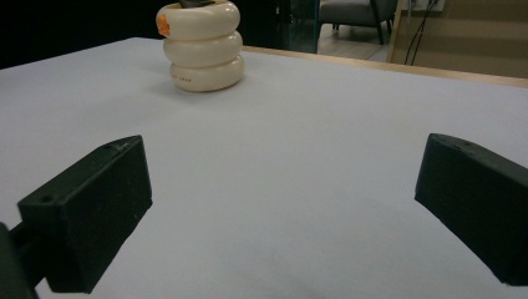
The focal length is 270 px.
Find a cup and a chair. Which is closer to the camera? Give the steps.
Cup: pixel (202, 47), depth ≈ 32.0 cm
Chair: pixel (353, 15), depth ≈ 292.9 cm
Depths: 32.0 < 292.9
Answer: cup
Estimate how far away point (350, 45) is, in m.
3.127
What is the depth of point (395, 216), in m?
0.171
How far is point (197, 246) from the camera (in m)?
0.163
